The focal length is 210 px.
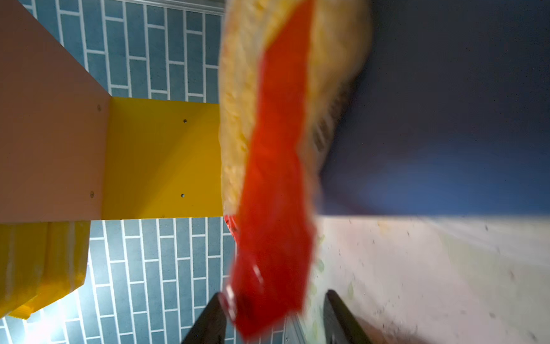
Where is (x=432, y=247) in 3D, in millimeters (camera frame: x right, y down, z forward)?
(152, 68, 208)

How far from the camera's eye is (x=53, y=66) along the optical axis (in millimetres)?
253

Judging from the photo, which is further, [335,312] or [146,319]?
[146,319]

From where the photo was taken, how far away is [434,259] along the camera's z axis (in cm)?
20.5

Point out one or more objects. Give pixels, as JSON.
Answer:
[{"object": "red bag", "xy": [271, 211]}]

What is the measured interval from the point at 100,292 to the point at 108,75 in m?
0.51

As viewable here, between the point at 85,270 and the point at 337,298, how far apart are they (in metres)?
0.40

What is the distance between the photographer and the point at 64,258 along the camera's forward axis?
0.27m

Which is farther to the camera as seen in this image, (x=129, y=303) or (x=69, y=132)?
(x=129, y=303)

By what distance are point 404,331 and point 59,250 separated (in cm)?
42.7

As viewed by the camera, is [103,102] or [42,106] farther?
[103,102]

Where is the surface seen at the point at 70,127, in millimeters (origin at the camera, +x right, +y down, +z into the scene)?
(-267, -54, 276)

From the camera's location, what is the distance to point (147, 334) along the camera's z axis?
0.60m

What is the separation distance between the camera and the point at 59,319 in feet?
1.77

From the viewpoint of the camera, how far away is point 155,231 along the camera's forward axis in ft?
1.81

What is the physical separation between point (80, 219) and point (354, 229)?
399 mm

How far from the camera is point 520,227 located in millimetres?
147

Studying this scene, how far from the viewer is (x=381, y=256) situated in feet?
0.90
